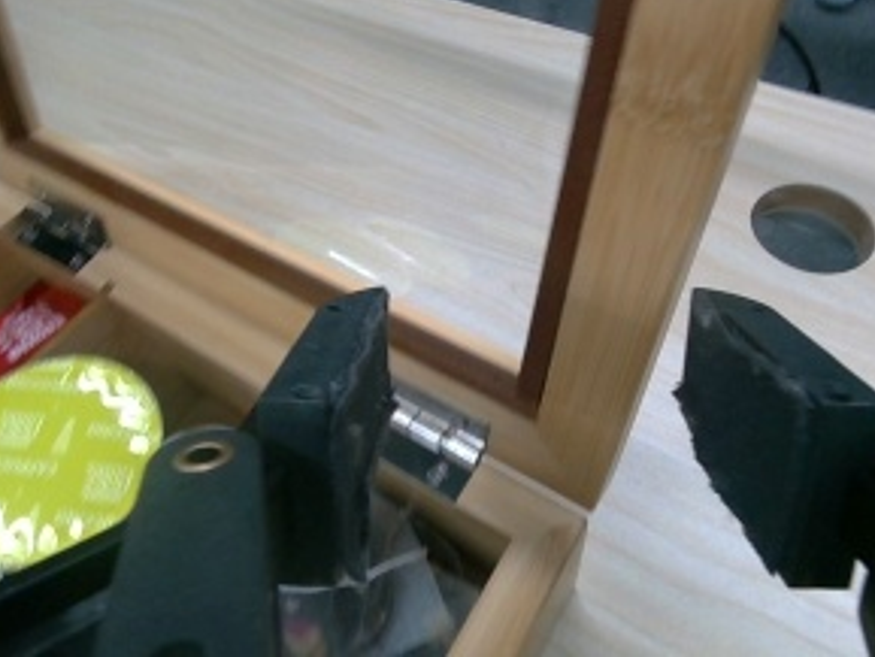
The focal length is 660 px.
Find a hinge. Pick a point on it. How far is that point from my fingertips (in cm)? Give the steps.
Where the fingertips would meet: pixel (532, 331), depth: about 11.2 cm
Hinge: pixel (434, 446), depth: about 15.6 cm
Ahead = object depth - fingertip depth = 15.6 - 11.2 = 4.4 cm
Right of the fingertips: about -2.0 cm
Down from the fingertips: about 3.0 cm
Distance = sqrt(ahead^2 + right^2 + down^2) = sqrt(4.4^2 + (-2.0)^2 + 3.0^2) = 5.7 cm
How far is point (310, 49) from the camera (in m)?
0.378
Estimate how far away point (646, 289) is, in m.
0.112
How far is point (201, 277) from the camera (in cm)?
18.2
